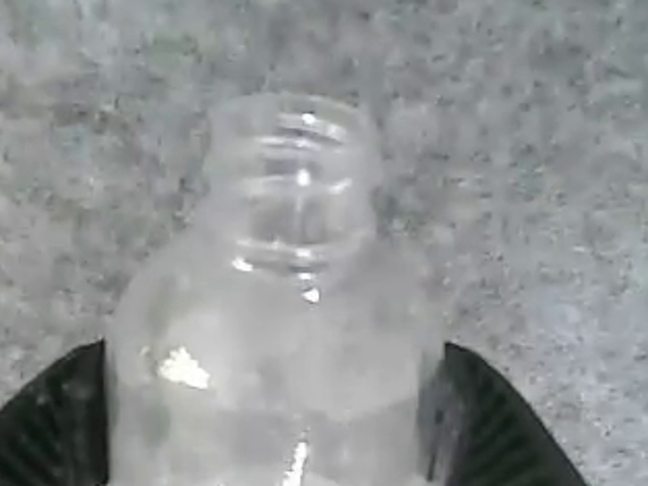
Say whether point (50, 106) is located less than 340 millimeters from the camera that shot this. True or false?
Answer:
True.
Which of point (50, 214) and point (512, 418) is at the front, depth-wise? Reply in plain English.
Answer:
Should be point (512, 418).
Measure how far point (431, 180) and point (363, 63) are from each other. Reply in plain English.
Answer:
They're about 23 millimeters apart.
